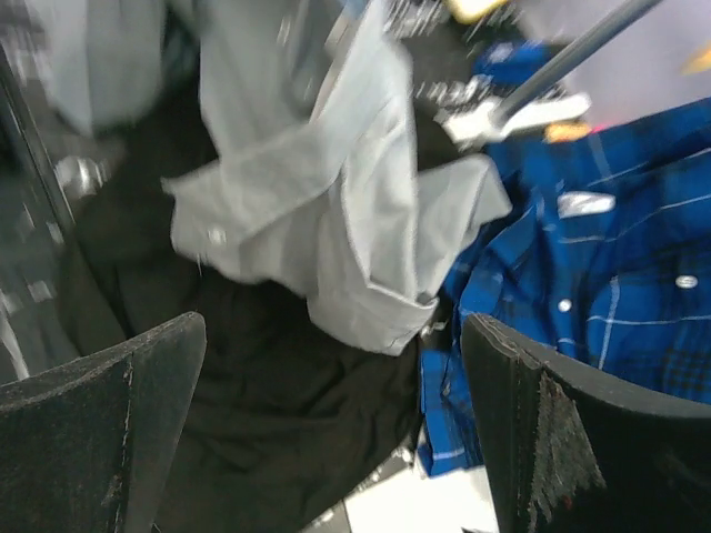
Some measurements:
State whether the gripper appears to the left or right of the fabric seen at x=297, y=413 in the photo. right
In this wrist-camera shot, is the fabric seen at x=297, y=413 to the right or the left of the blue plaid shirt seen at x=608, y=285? left
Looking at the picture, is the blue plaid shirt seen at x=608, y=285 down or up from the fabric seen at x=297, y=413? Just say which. up
